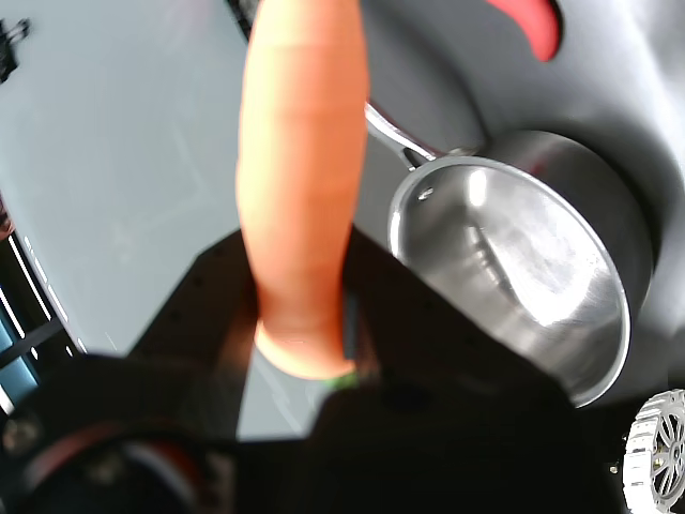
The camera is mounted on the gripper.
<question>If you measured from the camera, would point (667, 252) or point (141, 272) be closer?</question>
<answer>point (667, 252)</answer>
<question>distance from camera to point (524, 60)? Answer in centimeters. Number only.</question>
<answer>29</answer>
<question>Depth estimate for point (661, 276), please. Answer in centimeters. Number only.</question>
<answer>28</answer>
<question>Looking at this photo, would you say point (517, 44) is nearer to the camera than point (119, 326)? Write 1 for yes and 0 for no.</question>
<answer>1</answer>
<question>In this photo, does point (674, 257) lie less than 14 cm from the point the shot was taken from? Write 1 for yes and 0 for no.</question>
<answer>0</answer>
